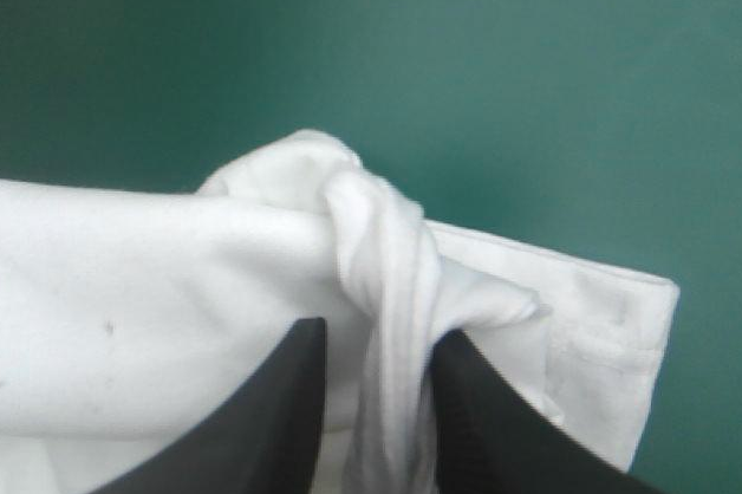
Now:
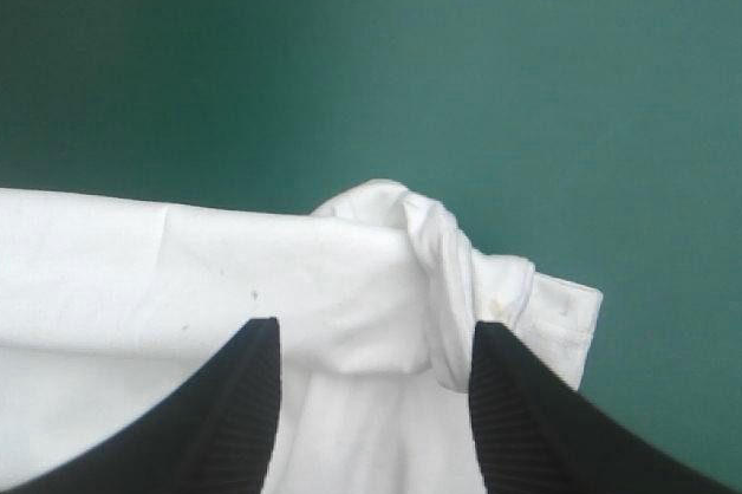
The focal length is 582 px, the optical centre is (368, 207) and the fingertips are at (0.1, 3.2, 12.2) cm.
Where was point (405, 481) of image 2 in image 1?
out of view
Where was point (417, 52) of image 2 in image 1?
out of view
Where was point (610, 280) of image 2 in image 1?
[688, 271]
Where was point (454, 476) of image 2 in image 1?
out of view
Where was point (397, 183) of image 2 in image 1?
[333, 141]
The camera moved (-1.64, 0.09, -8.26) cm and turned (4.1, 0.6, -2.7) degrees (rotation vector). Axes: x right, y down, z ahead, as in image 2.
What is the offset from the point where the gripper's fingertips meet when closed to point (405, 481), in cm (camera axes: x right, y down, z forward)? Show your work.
Match in image 1: out of view, so can't triangulate
Depth ≈ 22.7 cm
Right of the camera = (x - centre x) · depth / focal length = (405 - 368) · 22.7 / 582 = 1.4 cm
Down from the camera = (y - centre y) · depth / focal length = (481 - 207) · 22.7 / 582 = 10.7 cm
From the fingertips = (right, down, depth) - fingertips = (1.4, 10.7, 22.7) - (0.1, 3.2, 12.2) = (1.3, 7.5, 10.5) cm
Would the fingertips close on that exact spot? no
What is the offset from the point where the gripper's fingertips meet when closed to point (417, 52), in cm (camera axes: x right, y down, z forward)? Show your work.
Match in image 1: out of view, so can't triangulate
Depth ≈ 24.5 cm
Right of the camera = (x - centre x) · depth / focal length = (417 - 368) · 24.5 / 582 = 2.1 cm
Down from the camera = (y - centre y) · depth / focal length = (52 - 207) · 24.5 / 582 = -6.5 cm
From the fingertips = (right, down, depth) - fingertips = (2.1, -6.5, 24.5) - (0.1, 3.2, 12.2) = (2.0, -9.7, 12.3) cm
Would the fingertips close on that exact spot? no
